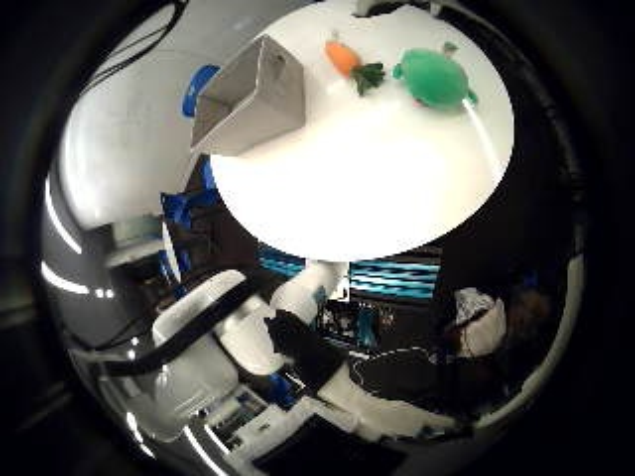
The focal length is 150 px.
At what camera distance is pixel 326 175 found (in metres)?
0.33

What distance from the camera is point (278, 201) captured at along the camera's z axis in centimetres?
41.0

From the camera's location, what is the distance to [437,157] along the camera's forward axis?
8.15 inches

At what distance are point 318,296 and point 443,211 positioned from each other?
0.980 feet

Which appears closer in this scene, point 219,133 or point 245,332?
point 245,332

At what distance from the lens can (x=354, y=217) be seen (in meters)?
0.32

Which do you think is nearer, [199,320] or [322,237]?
[199,320]

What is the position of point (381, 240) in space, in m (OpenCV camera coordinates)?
(0.138, 0.013, 0.297)

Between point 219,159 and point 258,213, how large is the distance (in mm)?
344

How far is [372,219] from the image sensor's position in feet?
0.98

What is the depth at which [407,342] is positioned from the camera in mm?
855

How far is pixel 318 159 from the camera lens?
1.073 ft

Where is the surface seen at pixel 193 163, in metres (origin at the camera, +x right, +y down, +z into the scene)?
(-2.580, -1.505, 2.362)

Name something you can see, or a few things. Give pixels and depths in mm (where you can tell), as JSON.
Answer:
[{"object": "round white table", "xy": [376, 187], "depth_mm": 281}, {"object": "container", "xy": [249, 96]}, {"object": "striped blue screen", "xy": [391, 278], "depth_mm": 370}, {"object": "orange carrot toy", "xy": [344, 58]}, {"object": "green plush turtle", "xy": [433, 80]}]

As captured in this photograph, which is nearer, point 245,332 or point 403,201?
point 245,332

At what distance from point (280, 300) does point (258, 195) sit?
0.33 meters

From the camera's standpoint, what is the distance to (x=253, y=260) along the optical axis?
1.96 metres

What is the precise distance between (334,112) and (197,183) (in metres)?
3.42
